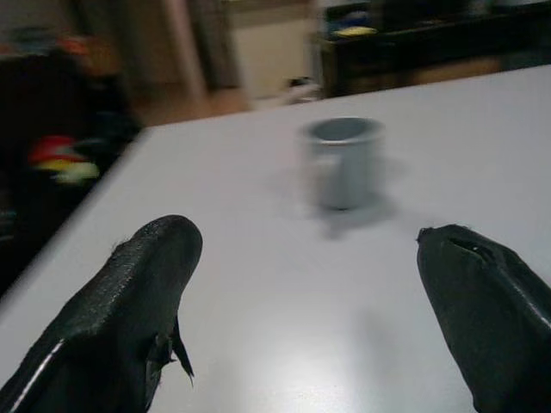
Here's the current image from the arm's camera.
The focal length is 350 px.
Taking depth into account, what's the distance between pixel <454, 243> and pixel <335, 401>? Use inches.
6 in.
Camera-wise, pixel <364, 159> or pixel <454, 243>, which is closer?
Pixel <454, 243>.
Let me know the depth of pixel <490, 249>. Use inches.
3 in.
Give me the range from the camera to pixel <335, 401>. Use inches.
8 in.
